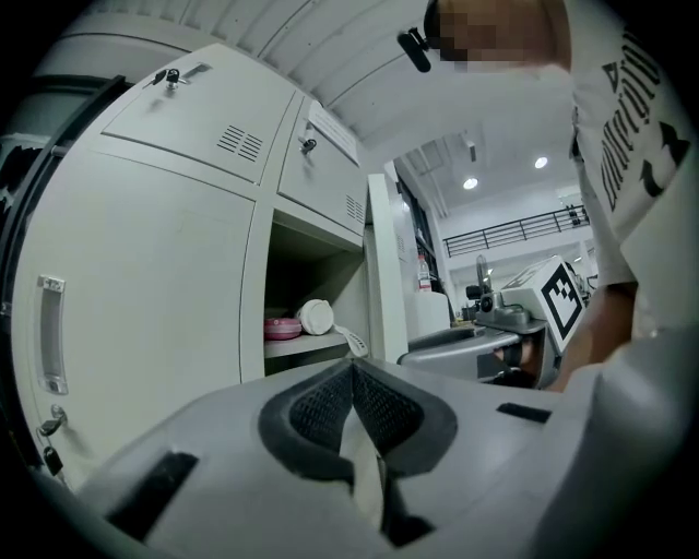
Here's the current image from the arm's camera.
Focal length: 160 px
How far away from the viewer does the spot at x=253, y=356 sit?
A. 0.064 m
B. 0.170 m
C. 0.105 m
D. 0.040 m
B. 0.170 m
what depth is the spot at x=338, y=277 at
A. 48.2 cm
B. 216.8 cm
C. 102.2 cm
A. 48.2 cm
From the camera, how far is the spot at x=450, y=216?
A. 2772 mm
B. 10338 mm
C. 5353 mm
C. 5353 mm
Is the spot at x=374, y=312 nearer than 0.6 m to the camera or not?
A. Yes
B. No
A. Yes
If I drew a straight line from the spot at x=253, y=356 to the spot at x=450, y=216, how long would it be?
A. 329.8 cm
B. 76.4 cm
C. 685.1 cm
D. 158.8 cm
C. 685.1 cm
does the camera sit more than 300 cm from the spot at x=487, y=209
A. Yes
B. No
A. Yes
